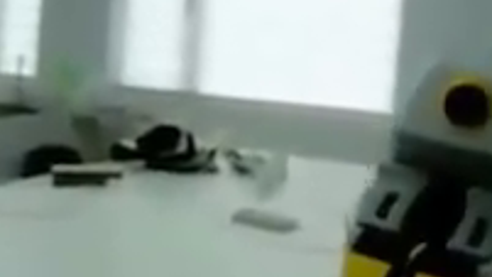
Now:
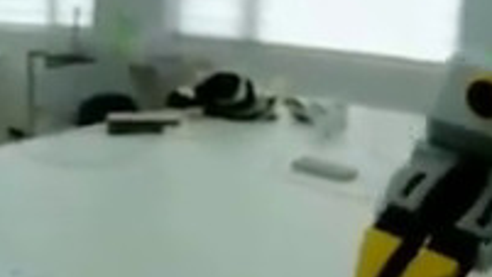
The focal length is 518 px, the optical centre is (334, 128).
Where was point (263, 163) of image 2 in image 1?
[205, 214]
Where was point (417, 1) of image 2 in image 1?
[354, 51]
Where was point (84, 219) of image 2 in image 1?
[32, 271]
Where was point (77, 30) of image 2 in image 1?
[20, 79]
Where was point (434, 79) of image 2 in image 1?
[375, 125]
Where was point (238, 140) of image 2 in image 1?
[180, 192]
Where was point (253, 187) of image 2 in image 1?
[195, 239]
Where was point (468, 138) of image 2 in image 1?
moved
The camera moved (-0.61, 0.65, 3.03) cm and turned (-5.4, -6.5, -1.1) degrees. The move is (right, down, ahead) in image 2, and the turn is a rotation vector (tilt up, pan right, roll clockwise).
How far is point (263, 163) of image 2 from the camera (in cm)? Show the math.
Same point in image 1: (205, 214)
Lens distortion: too large to triangulate
Estimated depth ≈ 125.2 cm
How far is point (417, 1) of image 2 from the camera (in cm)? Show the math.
Same point in image 1: (354, 51)
Lens distortion: small
Without the rotation = (354, 51) rotated by (5.4, 6.5, 1.1) degrees = (416, 0)
Shift in x = 416 - 417 = -1 px, too small to triangulate
Estimated depth ≈ 245.4 cm
